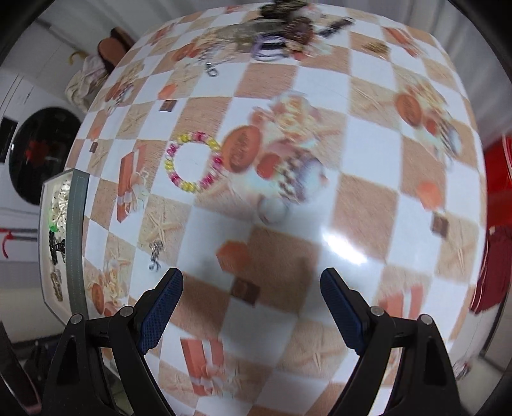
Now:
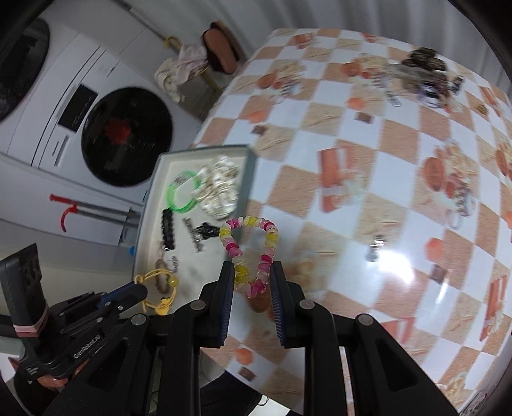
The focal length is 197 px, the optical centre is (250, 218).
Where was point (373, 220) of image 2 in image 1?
[154, 224]
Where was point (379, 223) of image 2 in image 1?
[159, 227]
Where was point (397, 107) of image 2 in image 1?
[213, 77]
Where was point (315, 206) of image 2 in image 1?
[113, 216]
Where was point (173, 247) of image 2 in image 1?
[56, 261]
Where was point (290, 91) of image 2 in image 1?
[122, 97]
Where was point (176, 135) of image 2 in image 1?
hidden
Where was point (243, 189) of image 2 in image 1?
[76, 208]
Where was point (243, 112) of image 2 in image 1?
[90, 131]
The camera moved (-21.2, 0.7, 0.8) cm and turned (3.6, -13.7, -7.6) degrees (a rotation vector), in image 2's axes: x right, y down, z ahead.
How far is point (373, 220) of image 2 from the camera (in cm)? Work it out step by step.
In image 1: (154, 224)
Lens distortion: too large to triangulate
Depth ~ 21.1 cm
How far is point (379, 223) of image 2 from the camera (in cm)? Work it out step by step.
In image 1: (159, 227)
Lens distortion: too large to triangulate
Depth ~ 20.7 cm
